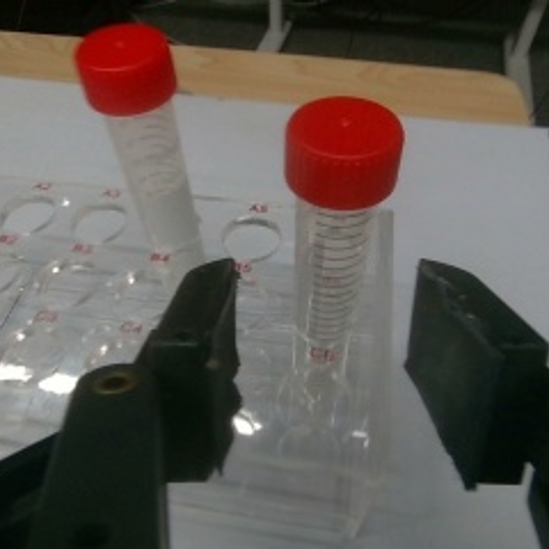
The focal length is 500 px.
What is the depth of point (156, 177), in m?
0.126
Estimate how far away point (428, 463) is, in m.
0.173
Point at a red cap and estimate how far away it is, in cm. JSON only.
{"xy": [124, 58], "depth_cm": 10.3}
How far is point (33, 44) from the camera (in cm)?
40.6
